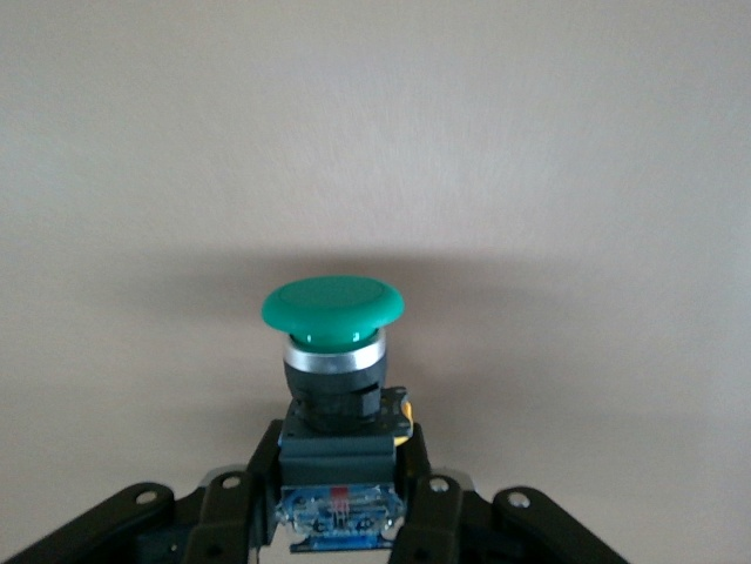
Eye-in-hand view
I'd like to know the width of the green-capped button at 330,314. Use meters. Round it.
0.04 m, roughly.
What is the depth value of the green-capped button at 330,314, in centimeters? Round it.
Its depth is about 12 cm.
